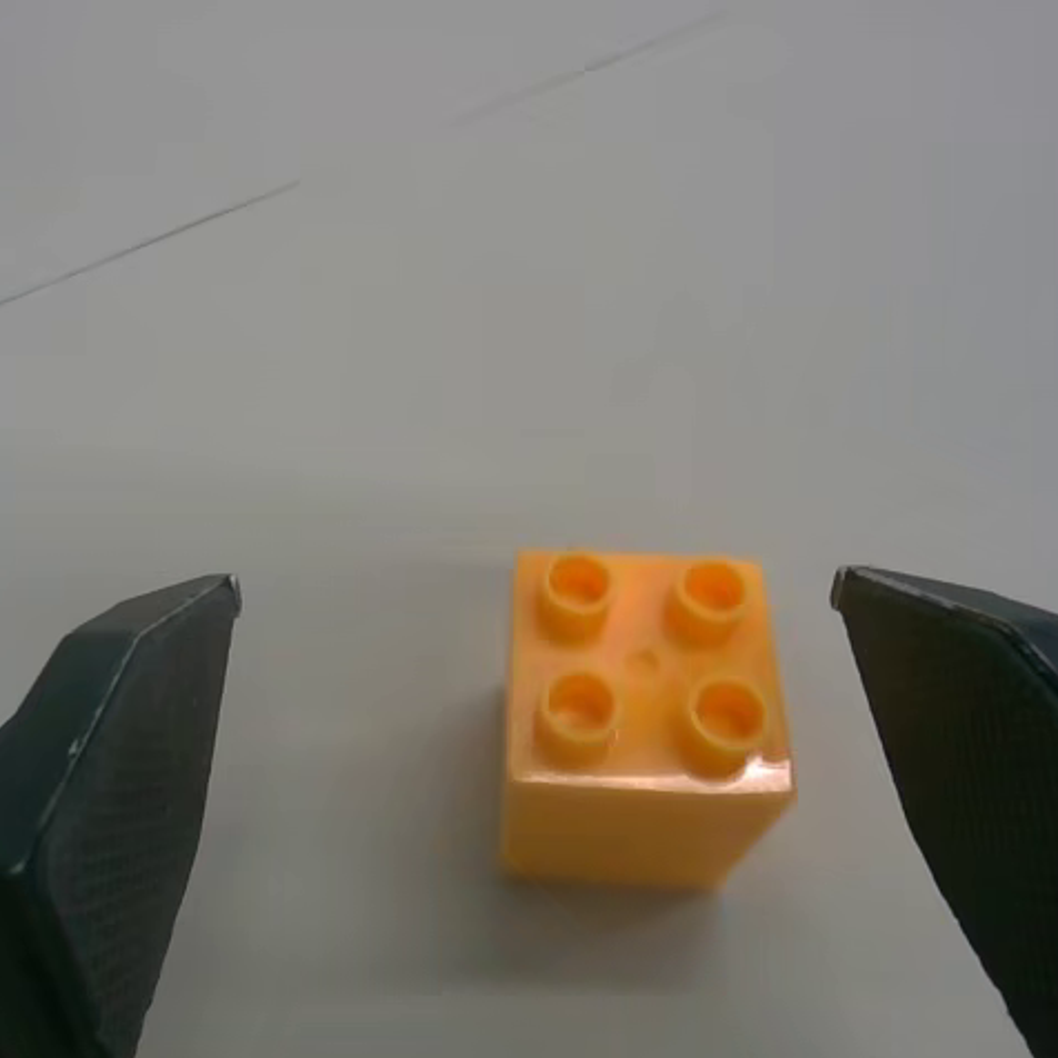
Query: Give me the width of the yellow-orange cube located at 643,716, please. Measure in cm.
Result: 3.1 cm
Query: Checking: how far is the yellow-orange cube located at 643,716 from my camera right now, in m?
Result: 0.098 m
